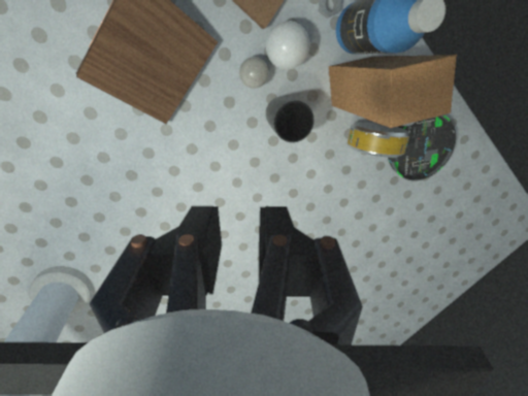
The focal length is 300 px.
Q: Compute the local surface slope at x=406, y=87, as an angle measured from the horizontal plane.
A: 0 deg
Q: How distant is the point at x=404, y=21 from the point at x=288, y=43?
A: 12.9 centimeters
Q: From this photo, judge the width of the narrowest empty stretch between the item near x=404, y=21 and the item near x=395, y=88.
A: 0.7 centimeters
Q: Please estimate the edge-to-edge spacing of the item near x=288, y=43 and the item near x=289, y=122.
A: 3.5 centimeters
